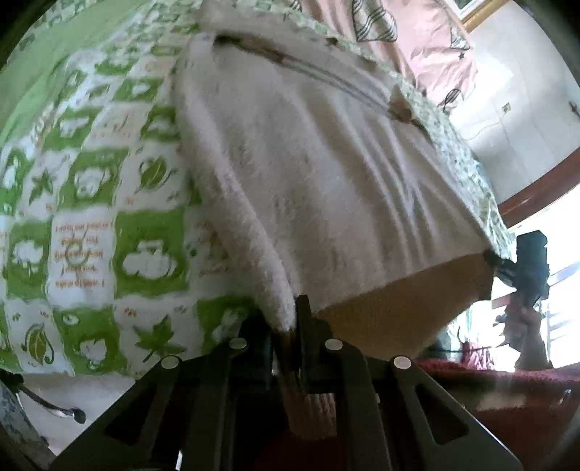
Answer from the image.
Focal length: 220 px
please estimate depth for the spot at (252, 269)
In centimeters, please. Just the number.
10.3
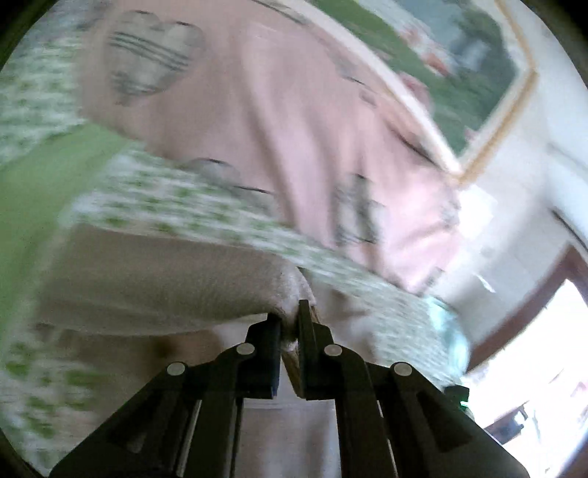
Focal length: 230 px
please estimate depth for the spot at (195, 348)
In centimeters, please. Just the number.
23.0
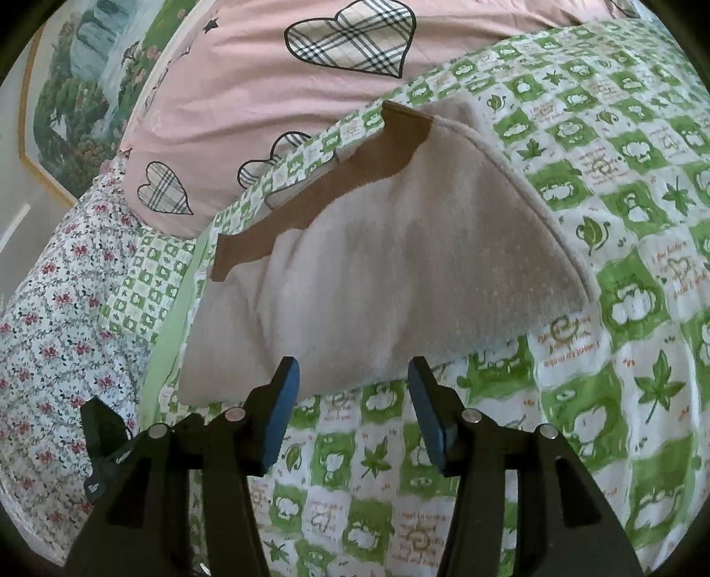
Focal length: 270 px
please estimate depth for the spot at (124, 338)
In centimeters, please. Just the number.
59.1
